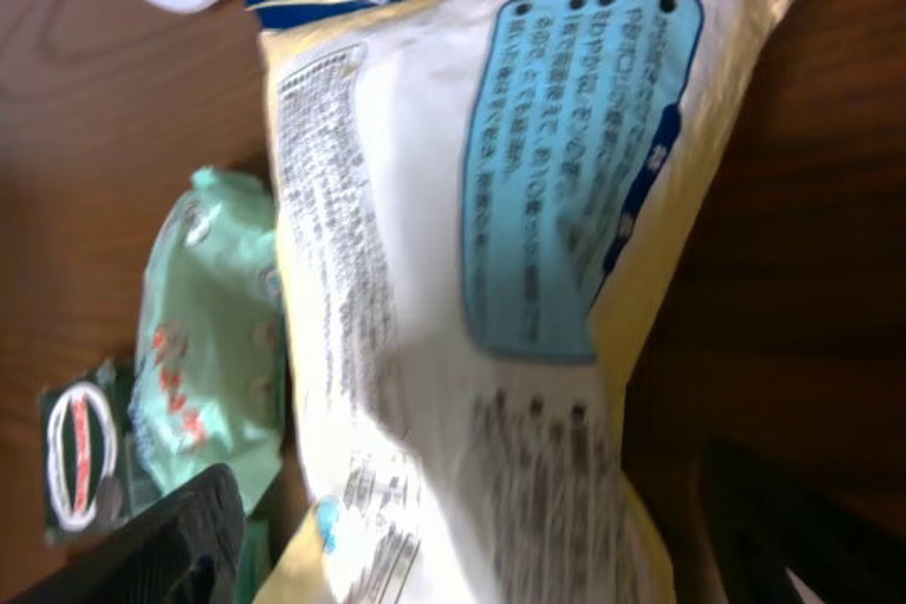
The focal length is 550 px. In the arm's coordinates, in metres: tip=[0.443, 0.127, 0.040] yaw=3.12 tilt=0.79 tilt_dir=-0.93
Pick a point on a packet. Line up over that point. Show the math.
Packet: pixel (499, 131)
Where the gripper would land: (450, 499)
Offset right in the image ≈ 0.019 m
Offset up in the image ≈ 0.056 m
Image right, in the arm's axes = (cos(yaw), sin(yaw)) = (cos(3.12), sin(3.12)) = (-1.000, 0.022)
Image up, in the arm's axes = (-sin(yaw), cos(yaw)) = (-0.022, -1.000)
Move = offset right × image right + offset up × image up = 0.019 × (-1.000, 0.022) + 0.056 × (-0.022, -1.000) = (-0.020, -0.056) m
New position = tip + move = (0.443, 0.127) + (-0.020, -0.056) = (0.423, 0.071) m
Distance to move = √((-0.020)² + (-0.056)²) = 0.059 m
Lined up before moving (within 0.02 m)? 0.059 ≥ 0.02, so no
